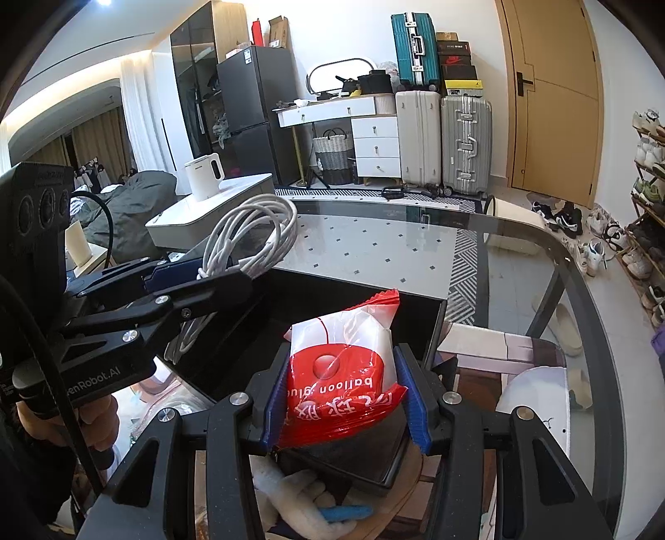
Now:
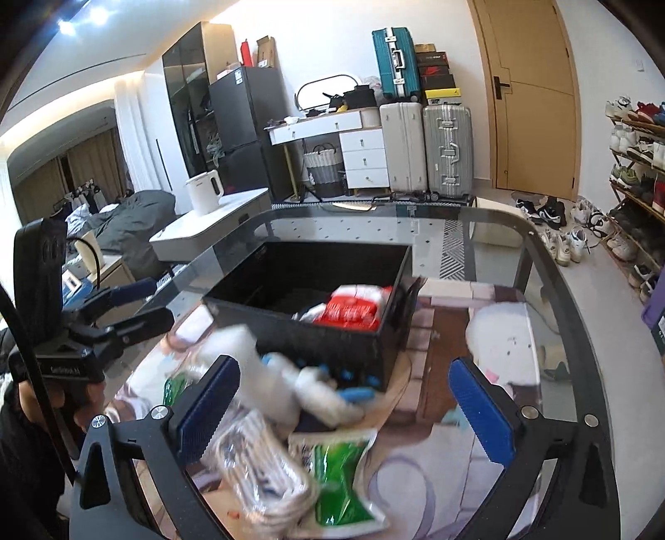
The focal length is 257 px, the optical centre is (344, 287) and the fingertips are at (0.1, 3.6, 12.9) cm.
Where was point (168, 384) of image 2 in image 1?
[132, 437]
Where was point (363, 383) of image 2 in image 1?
[358, 487]
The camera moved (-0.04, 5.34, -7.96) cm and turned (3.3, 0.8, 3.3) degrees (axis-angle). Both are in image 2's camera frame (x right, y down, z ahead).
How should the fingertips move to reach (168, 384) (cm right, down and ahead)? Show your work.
Match in image 1: (132, 437)
Lens distortion: too large to triangulate
Estimated depth ~ 21.3 cm
Right of the camera ~ -19.1 cm
Down from the camera ~ 10.4 cm
Offset = (right, down, depth) - fingertips = (-19.1, 10.4, 21.3) - (0.1, 3.6, 12.9) = (-19.2, 6.8, 8.4) cm
Would closing now pinch that exact spot? no
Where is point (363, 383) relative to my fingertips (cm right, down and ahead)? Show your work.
Match in image 1: (358, 487)
Lens distortion: too large to triangulate
Estimated depth ~ 19.3 cm
Right of the camera ~ 1.5 cm
Down from the camera ~ 7.6 cm
Offset = (right, down, depth) - fingertips = (1.5, 7.6, 19.3) - (0.1, 3.6, 12.9) = (1.4, 4.0, 6.4) cm
Would closing now pinch that exact spot? no
